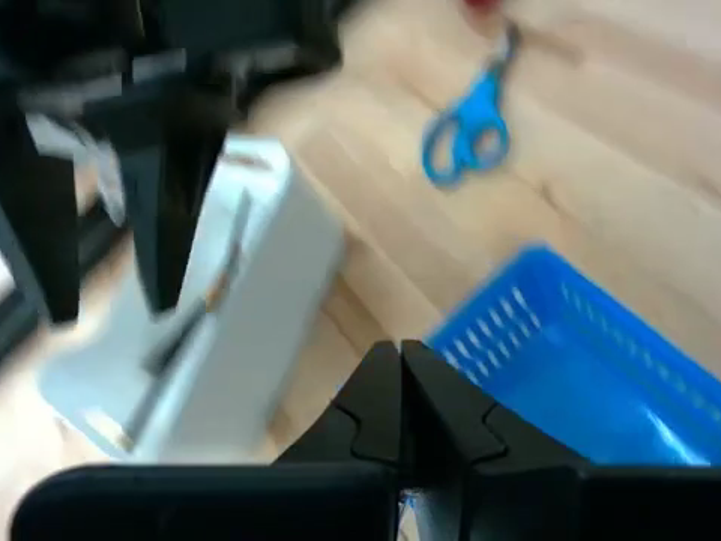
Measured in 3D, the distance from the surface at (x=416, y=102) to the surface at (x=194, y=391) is 24.9 cm.
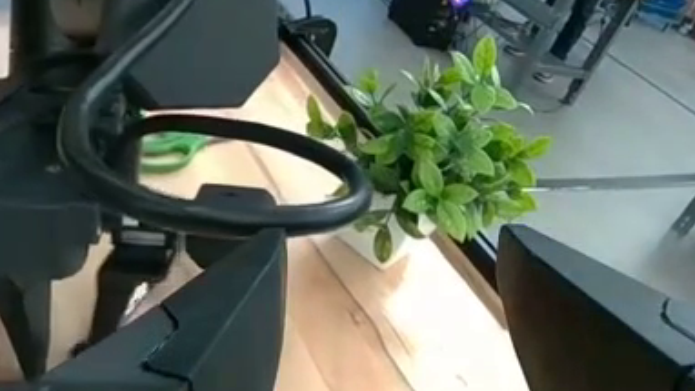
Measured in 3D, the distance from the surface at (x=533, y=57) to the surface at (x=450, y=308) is 315.8 cm.
